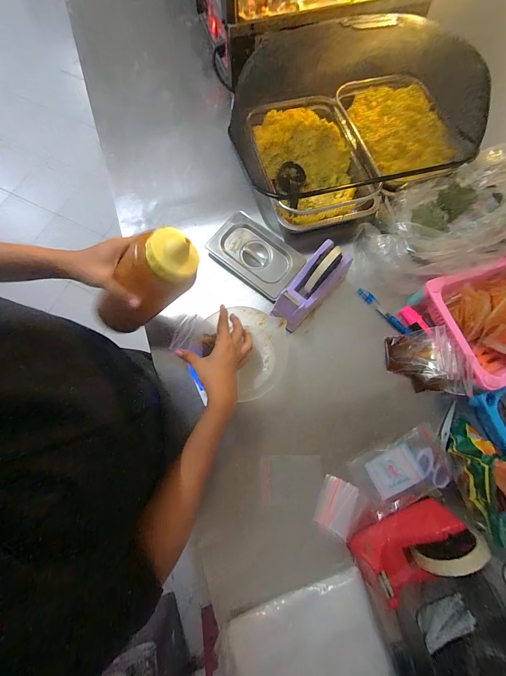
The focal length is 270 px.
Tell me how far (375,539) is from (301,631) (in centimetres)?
24.5

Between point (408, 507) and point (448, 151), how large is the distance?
0.648 meters

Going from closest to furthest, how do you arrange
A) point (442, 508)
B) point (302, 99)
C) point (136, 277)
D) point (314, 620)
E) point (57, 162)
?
point (136, 277) < point (442, 508) < point (314, 620) < point (302, 99) < point (57, 162)

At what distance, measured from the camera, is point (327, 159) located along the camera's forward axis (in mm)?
551

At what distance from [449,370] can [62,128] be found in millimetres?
2597

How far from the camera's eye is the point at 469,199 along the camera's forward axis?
1.584ft

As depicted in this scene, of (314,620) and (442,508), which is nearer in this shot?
(442,508)

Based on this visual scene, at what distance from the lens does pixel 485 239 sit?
1.381 ft

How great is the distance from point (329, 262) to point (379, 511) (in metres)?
0.395

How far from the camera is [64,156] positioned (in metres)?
1.787

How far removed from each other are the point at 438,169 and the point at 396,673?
0.819 metres

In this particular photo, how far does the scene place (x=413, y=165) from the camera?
527 millimetres

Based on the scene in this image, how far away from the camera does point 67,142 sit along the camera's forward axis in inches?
71.21

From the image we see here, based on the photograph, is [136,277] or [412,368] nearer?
[136,277]

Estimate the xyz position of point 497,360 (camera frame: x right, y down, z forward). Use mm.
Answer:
(438, 41, 483)

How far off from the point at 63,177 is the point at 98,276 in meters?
2.001

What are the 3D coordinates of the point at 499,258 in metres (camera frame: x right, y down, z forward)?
(0.435, -0.140, 0.475)

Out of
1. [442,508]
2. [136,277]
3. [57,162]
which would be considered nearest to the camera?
[136,277]

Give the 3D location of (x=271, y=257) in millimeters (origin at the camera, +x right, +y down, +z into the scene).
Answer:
(35, -156, 525)

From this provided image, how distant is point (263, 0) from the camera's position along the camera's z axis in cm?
53.7

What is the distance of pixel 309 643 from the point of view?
17.80 inches

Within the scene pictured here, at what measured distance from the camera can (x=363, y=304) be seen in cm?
52.3
